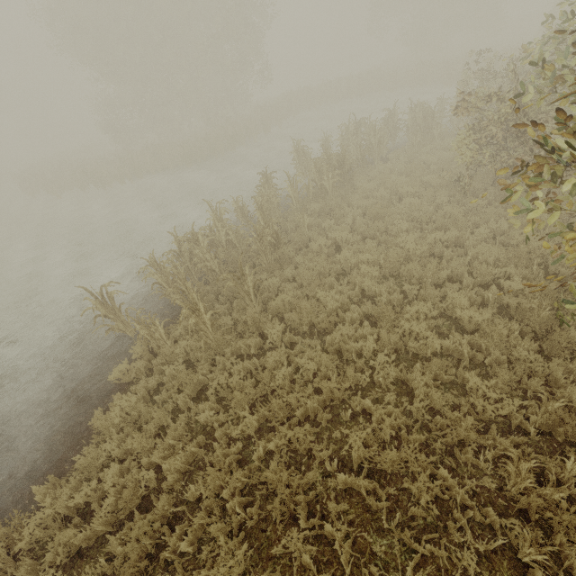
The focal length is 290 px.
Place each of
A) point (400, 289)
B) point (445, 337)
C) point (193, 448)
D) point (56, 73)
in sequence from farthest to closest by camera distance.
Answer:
point (56, 73) → point (400, 289) → point (445, 337) → point (193, 448)

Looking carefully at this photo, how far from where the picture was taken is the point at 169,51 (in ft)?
74.8

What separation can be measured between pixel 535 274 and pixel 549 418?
3.47 m

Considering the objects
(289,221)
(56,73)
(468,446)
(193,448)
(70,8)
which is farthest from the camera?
(56,73)

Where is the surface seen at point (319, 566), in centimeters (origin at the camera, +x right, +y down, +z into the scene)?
(41, 370, 383)

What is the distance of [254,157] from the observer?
2052 cm

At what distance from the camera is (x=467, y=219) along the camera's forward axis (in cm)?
855

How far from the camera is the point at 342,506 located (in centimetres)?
410

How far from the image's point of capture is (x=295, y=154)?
552 inches

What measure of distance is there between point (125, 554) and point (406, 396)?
5.14 m

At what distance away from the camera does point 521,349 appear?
199 inches

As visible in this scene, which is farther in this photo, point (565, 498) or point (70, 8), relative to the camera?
point (70, 8)

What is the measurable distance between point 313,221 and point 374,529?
865 centimetres

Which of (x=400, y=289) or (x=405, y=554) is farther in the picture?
(x=400, y=289)

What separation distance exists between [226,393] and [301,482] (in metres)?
2.41

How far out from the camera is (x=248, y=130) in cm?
2444

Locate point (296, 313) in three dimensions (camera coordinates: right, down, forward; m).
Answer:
(0.20, 0.60, 6.69)

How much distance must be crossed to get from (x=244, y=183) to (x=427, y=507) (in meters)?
16.3

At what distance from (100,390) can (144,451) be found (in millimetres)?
2684

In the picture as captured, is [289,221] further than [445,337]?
Yes

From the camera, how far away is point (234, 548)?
3.97 meters

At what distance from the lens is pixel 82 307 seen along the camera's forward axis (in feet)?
34.1

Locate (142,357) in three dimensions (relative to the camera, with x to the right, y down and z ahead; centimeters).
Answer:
(-383, 184, 759)
